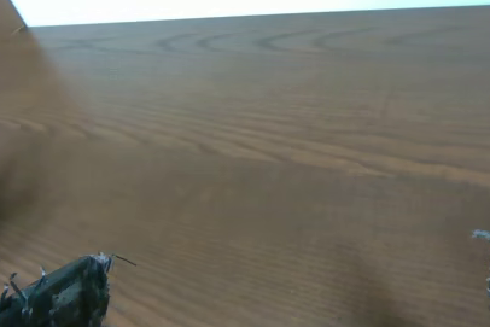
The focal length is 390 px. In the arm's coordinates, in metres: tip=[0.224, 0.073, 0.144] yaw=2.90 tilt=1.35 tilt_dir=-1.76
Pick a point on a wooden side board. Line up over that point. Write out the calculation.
Wooden side board: at (279, 153)
Going straight down, the gripper lands: below the image
Gap right in the image ≈ -0.041 m
Gap up in the image ≈ 0.246 m
Image right, in the arm's axes = (cos(yaw), sin(yaw)) = (cos(2.90), sin(2.90)) = (-0.971, 0.239)
Image up, in the arm's axes = (-sin(yaw), cos(yaw)) = (-0.239, -0.971)
Move = gap right × image right + gap up × image up = -0.041 × (-0.971, 0.239) + 0.246 × (-0.239, -0.971) = (-0.019, -0.249) m
New position = tip + move = (0.224, 0.073) + (-0.019, -0.249) = (0.205, -0.176) m
Distance to move = √((-0.019)² + (-0.249)²) = 0.250 m
Lined up before moving (within 0.02 m)? 0.250 ≥ 0.02, so no
